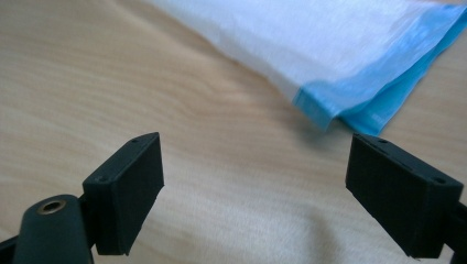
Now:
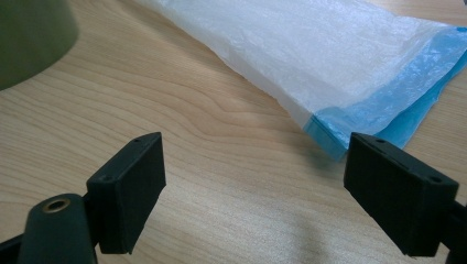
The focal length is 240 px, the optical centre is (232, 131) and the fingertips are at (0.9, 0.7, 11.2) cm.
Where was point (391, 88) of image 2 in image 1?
[380, 64]
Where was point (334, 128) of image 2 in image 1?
[321, 98]
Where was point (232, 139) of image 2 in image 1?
[225, 117]
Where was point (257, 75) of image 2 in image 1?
[246, 55]
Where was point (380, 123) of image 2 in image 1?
[367, 94]
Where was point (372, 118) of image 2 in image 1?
[360, 90]
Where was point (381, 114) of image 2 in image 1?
[368, 87]
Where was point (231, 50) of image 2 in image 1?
[221, 35]
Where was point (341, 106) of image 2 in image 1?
[330, 80]
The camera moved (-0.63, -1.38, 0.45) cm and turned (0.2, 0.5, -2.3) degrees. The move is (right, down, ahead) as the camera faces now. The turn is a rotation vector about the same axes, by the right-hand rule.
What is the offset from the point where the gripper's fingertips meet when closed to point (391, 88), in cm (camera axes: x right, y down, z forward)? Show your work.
In image 1: (380, 64)
Lens distortion: small
Corrected for the turn = (380, 64) rotated by (-0.2, -0.5, 2.3) degrees = (380, 71)
Parallax in y = 71 - 88 = -17 px
Pixels from centre = 71 - 131 = -60 px
Depth = (focal length · move down - pixels from centre · move ahead) / parallax = (240 · (-1.38) - (-60) · 0.45) / (-17) = (-331.2 - (-27)) / (-17) = -304.2 / (-17) = 17.9 cm
Right of the camera = (x - centre x) · depth / focal length = (391 - 232) · 17.9 / 240 = 11.9 cm
Down from the camera = (y - centre y) · depth / focal length = (88 - 131) · 17.9 / 240 = -3.2 cm
From the fingertips = (right, down, depth) - fingertips = (11.9, -3.2, 17.9) - (0.9, 0.7, 11.2) = (11.0, -3.9, 6.7) cm
Would the fingertips close on that exact spot? no
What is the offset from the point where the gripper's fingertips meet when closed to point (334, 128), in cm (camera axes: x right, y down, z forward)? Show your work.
In image 1: (321, 98)
Lens distortion: small
Corrected for the turn = (321, 98) rotated by (-0.2, -0.5, 2.3) degrees = (320, 102)
Parallax in y = 102 - 128 = -26 px
Pixels from centre = 102 - 131 = -29 px
Depth = (focal length · move down - pixels from centre · move ahead) / parallax = (240 · (-1.38) - (-29) · 0.45) / (-26) = (-331.2 - (-13.05)) / (-26) = -318.15 / (-26) = 12.2 cm
Right of the camera = (x - centre x) · depth / focal length = (334 - 232) · 12.2 / 240 = 5.2 cm
Down from the camera = (y - centre y) · depth / focal length = (128 - 131) · 12.2 / 240 = -0.2 cm
From the fingertips = (right, down, depth) - fingertips = (5.2, -0.2, 12.2) - (0.9, 0.7, 11.2) = (4.3, -0.9, 1.0) cm
Would the fingertips close on that exact spot? maybe
